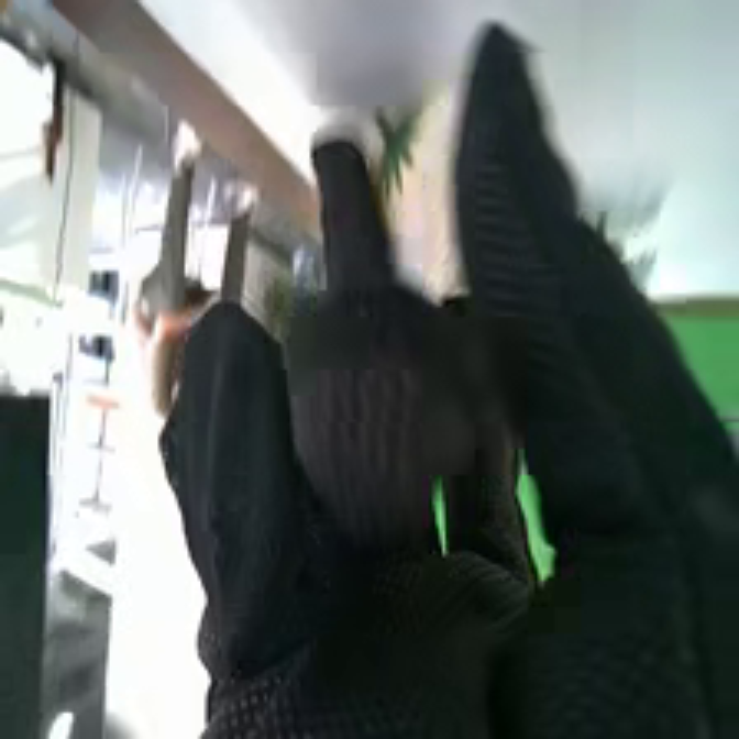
**Question:** Depth of point (169, 285) from the viewer?
**Answer:** 192.5 cm

**Question:** How far is point (31, 644) from me, looking through this camera?
**Answer:** 63.1 cm

**Question:** how far point (31, 644) from point (169, 285)
**Answer:** 146.6 cm

**Question:** What depth does the camera see point (24, 470) at?
**Answer:** 63.3 cm

